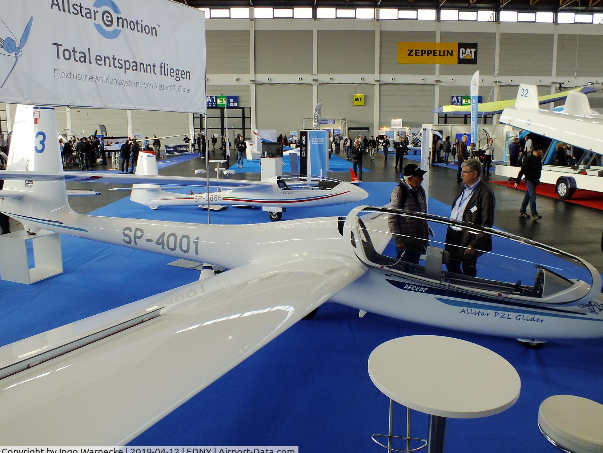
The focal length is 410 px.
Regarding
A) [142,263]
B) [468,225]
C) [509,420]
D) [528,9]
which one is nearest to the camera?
[509,420]

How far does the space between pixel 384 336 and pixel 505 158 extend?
20.4m

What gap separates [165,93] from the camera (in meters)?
4.23

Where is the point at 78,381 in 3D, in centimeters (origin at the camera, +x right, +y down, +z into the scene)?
(-95, 66, 176)

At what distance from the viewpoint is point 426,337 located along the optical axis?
7.01 ft

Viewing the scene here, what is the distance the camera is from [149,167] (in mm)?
9739

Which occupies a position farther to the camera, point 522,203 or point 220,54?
point 220,54

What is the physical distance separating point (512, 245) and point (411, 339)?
1.89m

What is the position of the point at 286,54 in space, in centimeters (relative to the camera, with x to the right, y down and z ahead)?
(-113, -1313, 3135)

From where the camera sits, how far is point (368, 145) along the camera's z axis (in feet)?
92.6

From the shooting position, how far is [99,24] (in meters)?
3.62

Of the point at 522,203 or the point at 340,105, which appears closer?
the point at 522,203

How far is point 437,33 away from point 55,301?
1290 inches

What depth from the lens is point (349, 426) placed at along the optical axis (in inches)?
113

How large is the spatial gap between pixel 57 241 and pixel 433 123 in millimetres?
31340

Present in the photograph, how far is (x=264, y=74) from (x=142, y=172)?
80.1 feet

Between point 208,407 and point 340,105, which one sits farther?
point 340,105

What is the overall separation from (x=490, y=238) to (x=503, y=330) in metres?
0.81

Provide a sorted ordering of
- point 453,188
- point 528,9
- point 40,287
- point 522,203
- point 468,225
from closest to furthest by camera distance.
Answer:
point 468,225
point 40,287
point 522,203
point 453,188
point 528,9

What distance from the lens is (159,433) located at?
2779 mm

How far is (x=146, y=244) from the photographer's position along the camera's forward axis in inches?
198

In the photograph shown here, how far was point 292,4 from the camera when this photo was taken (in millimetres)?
30399

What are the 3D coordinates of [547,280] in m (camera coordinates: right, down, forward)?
(2.04, 0.45, 3.41)
